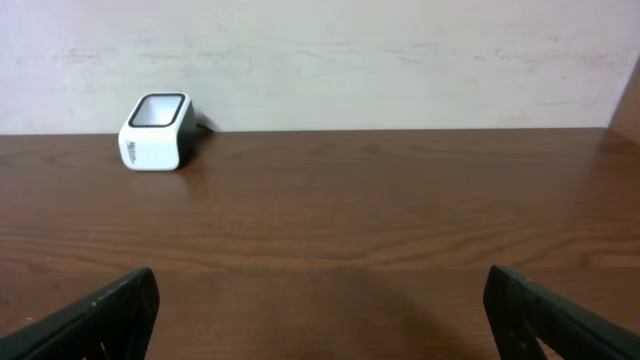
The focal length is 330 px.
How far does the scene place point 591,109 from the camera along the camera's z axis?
1.916 feet

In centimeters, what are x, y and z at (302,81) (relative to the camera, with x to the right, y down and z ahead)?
(-2.5, -16.9, 56.3)

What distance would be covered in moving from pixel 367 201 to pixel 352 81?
249 millimetres

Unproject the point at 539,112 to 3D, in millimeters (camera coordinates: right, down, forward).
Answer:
(406, -121, 588)

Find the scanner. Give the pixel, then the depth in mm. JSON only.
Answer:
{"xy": [156, 130], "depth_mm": 463}

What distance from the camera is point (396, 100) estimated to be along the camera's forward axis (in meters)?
0.58

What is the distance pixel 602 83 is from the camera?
0.56 meters

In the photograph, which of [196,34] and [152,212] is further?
[196,34]

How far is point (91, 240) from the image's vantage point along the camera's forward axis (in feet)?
1.17

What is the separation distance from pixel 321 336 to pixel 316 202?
0.599 feet

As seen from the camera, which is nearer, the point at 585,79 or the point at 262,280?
the point at 262,280

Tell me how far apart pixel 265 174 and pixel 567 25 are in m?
0.54

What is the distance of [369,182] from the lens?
0.45 metres

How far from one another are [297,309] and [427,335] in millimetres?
107

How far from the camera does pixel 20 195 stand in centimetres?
43.5

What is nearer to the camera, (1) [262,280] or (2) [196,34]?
(1) [262,280]

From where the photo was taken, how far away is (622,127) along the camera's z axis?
57.4cm

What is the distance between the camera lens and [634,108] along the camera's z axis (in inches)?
21.84
